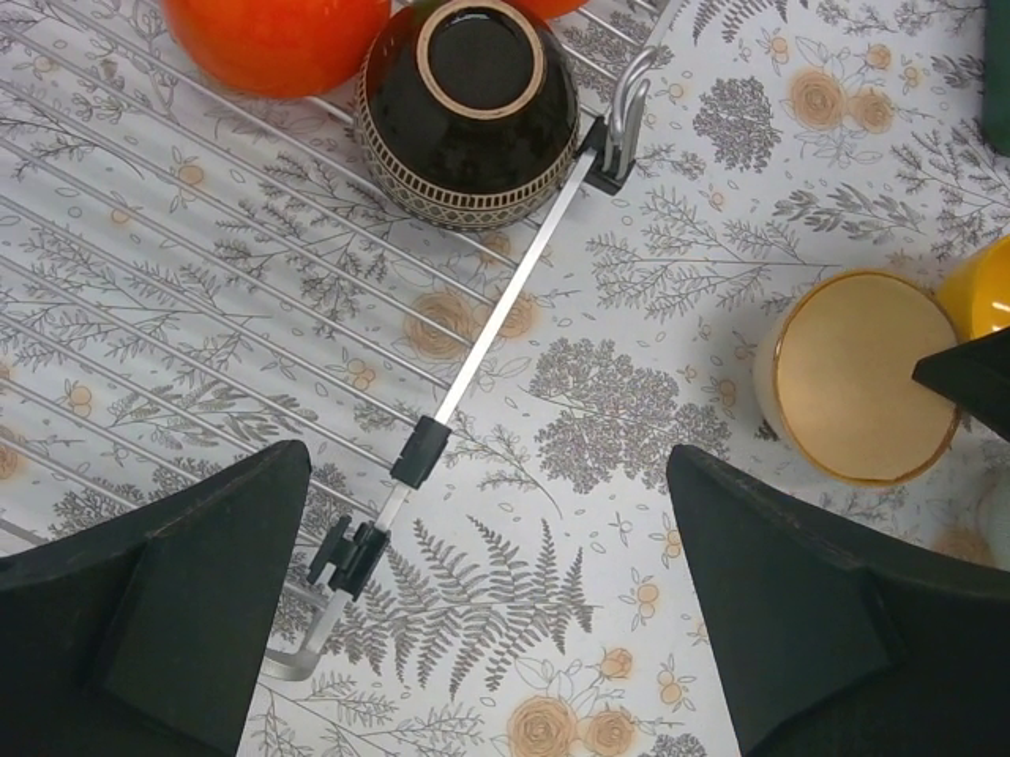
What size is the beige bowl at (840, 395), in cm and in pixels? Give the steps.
True span ≈ 11.2 cm
Edge pixels: (795, 307), (941, 453)
Apparent span = √((941 - 795)² + (453 - 307)²) = 206 px
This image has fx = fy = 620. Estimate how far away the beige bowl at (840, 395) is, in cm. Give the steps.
Depth = focal length × true span / apparent span = 620 × 11.2 / 206 = 33.7 cm
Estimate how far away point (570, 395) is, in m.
0.360
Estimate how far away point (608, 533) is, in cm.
35.9
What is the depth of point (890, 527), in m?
0.389
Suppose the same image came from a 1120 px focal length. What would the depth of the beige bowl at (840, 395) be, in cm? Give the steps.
Depth = focal length × true span / apparent span = 1120 × 11.2 / 206 = 60.9 cm
